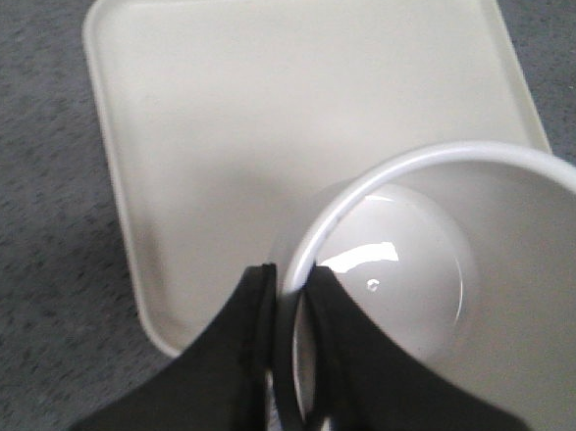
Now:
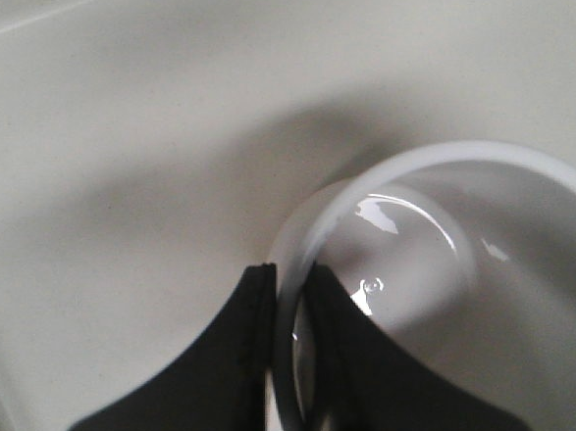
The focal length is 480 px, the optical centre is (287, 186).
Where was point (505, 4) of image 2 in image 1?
[452, 57]
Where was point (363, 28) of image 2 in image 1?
[375, 51]
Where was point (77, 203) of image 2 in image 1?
[204, 108]
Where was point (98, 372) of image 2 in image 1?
[202, 210]
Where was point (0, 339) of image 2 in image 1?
[146, 176]
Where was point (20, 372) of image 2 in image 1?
[154, 199]
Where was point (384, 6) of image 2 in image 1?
[387, 42]
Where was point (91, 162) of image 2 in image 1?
[215, 87]
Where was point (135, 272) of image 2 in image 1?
[232, 155]
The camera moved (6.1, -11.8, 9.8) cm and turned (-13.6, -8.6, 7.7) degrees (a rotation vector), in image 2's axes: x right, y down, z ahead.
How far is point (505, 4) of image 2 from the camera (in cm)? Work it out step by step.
Match in image 1: (452, 57)
Lens distortion: small
Without the rotation = (452, 57) rotated by (13.6, 8.6, -7.7) degrees = (530, -122)
Parallax in y = -122 − 4 = -126 px
Pixels from centre = -122 − 186 = -308 px
Depth = (focal length × move down − pixels from centre × move ahead) / parallax = (480 × (-11.8) − (-308) × 9.8) / (-126) = (-5664 − (-3018.4)) / (-126) = -2645.6 / (-126) = 21.0 cm
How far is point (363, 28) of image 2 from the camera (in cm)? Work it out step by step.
Match in image 1: (375, 51)
Lens distortion: small
Without the rotation = (375, 51) rotated by (13.6, 8.6, -7.7) degrees = (436, -110)
Parallax in y = -110 − 28 = -138 px
Pixels from centre = -110 − 186 = -296 px
Depth = (focal length × move down − pixels from centre × move ahead) / parallax = (480 × (-11.8) − (-296) × 9.8) / (-138) = (-5664 − (-2900.8)) / (-138) = -2763.2 / (-138) = 20.0 cm
